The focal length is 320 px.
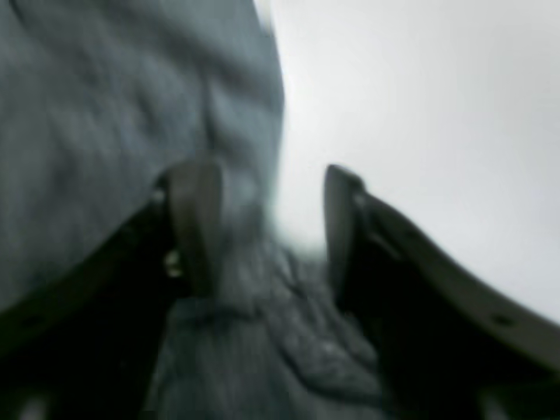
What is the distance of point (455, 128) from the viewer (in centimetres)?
17.2

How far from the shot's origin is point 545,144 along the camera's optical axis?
0.173m

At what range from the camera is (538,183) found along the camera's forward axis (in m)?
0.169

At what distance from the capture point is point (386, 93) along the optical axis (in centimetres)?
17.4

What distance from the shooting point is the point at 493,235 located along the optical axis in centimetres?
16.2

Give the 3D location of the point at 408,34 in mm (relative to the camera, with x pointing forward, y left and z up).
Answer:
(183, -72, 100)

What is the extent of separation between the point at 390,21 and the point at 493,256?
139 millimetres

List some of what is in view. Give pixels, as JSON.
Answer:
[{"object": "t-shirt", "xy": [43, 117]}]

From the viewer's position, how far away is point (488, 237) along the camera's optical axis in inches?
6.35

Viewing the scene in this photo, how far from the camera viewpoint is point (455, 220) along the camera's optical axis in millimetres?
162

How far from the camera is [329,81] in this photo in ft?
0.569

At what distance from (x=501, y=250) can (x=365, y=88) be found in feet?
0.352

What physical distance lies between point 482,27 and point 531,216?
0.366ft

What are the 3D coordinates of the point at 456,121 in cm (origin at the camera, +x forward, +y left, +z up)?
(17.3, -9.4, 4.7)

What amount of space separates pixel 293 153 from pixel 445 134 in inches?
3.21
